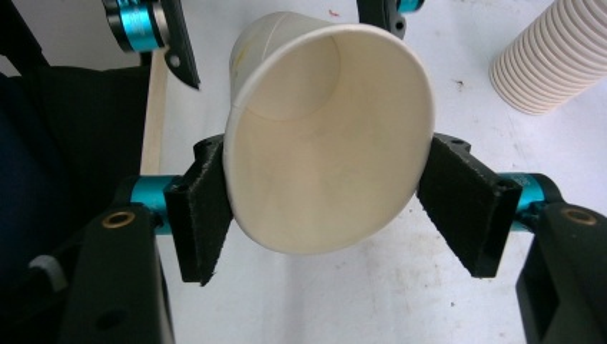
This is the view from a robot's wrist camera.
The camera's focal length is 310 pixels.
1. Estimate the camera's range to point (204, 60). Answer in a sentence.
The distance from the camera to point (204, 60) is 26 centimeters.
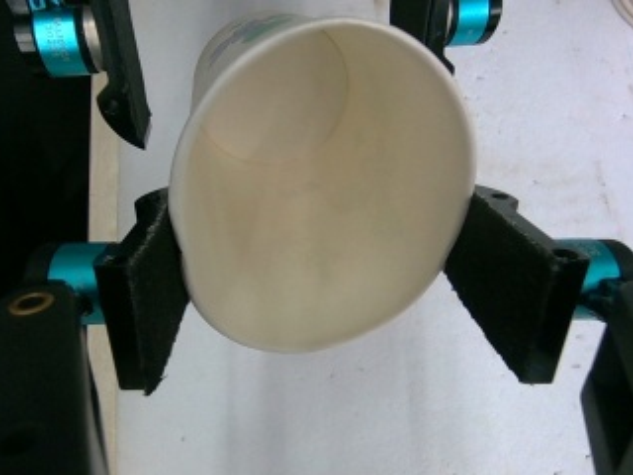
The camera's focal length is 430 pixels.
2. Estimate the camera's range to point (93, 187). Answer in a sentence.
The distance from the camera to point (93, 187) is 20 centimeters.
